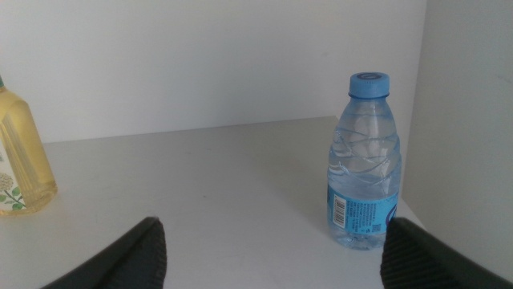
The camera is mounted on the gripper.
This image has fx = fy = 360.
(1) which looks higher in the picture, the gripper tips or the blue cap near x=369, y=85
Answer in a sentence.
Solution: In the picture, the blue cap near x=369, y=85 appears higher than the gripper tips.
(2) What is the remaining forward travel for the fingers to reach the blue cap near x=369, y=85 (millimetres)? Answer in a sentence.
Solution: The axial distance from the jaws to the blue cap near x=369, y=85 is 195 mm.
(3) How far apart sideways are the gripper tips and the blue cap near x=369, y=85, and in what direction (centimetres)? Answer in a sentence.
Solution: In the left-right direction, the blue cap near x=369, y=85 is displaced from the claw by 8.5 cm to the right.
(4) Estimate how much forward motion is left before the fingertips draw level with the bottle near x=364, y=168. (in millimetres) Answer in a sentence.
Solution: The axial distance from the jaws to the bottle near x=364, y=168 is 189 mm.
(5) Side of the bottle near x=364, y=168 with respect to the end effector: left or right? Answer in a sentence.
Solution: The side of the gripper that the bottle near x=364, y=168 is on is the right.
